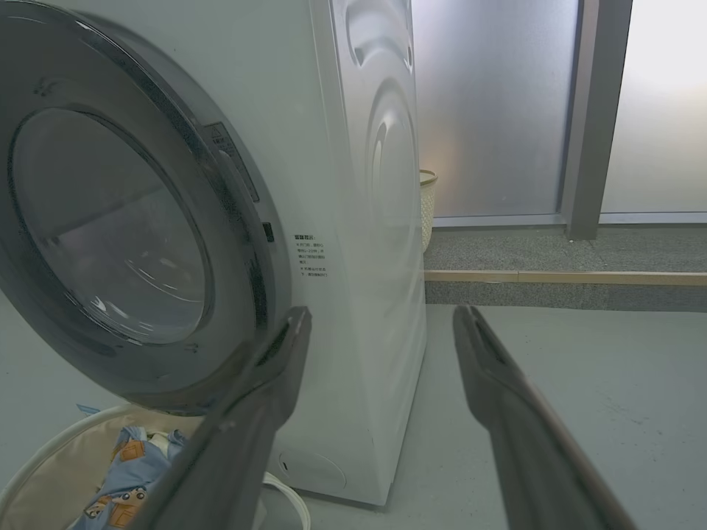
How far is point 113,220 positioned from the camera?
0.494 m

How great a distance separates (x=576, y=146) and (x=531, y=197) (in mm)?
217

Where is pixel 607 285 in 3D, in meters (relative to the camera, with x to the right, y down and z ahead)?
(0.683, 0.057, 0.920)

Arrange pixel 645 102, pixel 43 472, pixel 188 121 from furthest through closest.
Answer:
pixel 645 102 → pixel 43 472 → pixel 188 121

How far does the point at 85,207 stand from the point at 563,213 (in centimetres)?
125.6

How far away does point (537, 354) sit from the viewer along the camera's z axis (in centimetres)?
84.2

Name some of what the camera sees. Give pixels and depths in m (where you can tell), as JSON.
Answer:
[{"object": "pale wicker bin", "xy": [427, 207]}, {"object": "door", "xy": [96, 221], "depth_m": 0.507}]

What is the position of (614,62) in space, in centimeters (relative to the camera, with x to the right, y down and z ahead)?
(69.1, -54.1, 88.7)

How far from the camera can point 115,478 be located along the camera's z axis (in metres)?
0.457

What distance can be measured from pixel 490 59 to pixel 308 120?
3.256 feet

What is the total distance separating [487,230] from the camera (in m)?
1.235

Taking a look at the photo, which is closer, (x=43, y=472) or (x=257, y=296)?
(x=257, y=296)

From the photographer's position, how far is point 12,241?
519 millimetres

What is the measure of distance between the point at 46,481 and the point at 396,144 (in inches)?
26.92

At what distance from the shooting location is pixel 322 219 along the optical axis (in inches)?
13.98

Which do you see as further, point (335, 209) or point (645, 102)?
point (645, 102)

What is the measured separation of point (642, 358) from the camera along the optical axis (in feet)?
2.531

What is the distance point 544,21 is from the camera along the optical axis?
96.5cm
